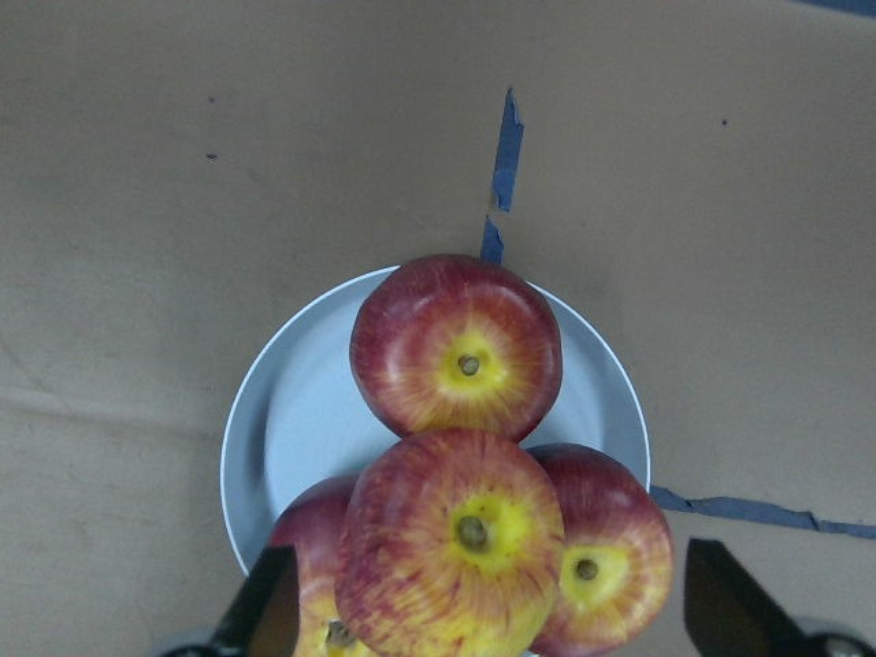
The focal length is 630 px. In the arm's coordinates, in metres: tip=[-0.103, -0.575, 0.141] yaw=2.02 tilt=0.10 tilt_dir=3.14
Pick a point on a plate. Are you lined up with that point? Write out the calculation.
Plate: pixel (303, 427)
Spot straight below the gripper: (486, 552)
Offset right in the image ≈ -0.068 m
Offset up in the image ≈ 0.016 m
Image right, in the arm's axes = (cos(yaw), sin(yaw)) = (cos(2.02), sin(2.02)) = (-0.434, 0.901)
Image up, in the arm's axes = (-sin(yaw), cos(yaw)) = (-0.901, -0.434)
Move = offset right × image right + offset up × image up = -0.068 × (-0.434, 0.901) + 0.016 × (-0.901, -0.434) = (0.015, -0.068) m
Target = tip + move = (-0.103, -0.575) + (0.015, -0.068) = (-0.088, -0.643) m
Length of the move = √(0.015² + (-0.068)²) = 0.070 m
Lined up (within 0.02 m)? 0.070 ≥ 0.02, so no
